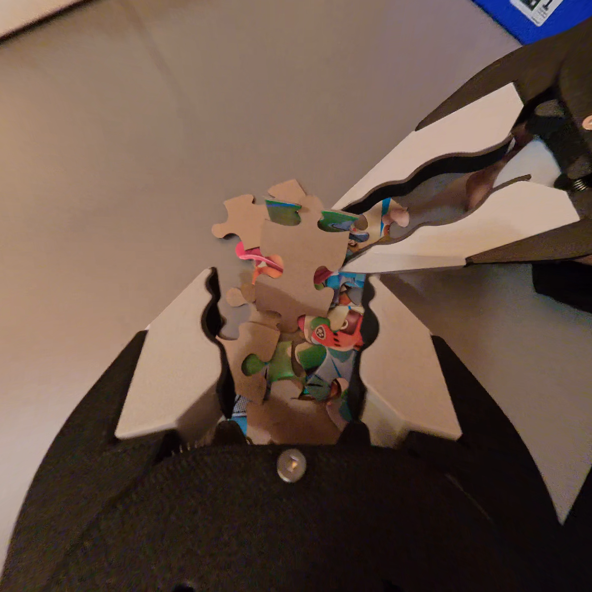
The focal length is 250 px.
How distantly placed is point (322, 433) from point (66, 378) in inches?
5.99

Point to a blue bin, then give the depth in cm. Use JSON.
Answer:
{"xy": [512, 22], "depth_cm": 25.5}

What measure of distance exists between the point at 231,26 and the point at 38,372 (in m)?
0.30

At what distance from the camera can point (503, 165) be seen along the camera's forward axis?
139 millimetres

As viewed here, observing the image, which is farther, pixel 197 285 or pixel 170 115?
pixel 170 115

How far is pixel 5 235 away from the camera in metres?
0.15

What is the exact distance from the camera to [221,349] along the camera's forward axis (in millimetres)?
82

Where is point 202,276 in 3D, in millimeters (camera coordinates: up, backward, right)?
(10, -119, -45)

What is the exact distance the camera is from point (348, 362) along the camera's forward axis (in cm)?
15.7

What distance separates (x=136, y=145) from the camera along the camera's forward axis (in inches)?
7.09

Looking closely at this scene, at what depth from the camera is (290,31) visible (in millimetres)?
223

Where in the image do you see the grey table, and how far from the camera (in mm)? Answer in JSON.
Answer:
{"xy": [128, 160], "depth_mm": 177}

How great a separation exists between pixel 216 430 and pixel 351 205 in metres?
0.12

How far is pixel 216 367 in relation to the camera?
0.248ft

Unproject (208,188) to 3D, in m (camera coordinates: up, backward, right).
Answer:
(0.078, -0.181, -0.064)

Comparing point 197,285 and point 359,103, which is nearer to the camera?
point 197,285

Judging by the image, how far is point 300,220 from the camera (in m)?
0.13

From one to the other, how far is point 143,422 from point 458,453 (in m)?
0.07
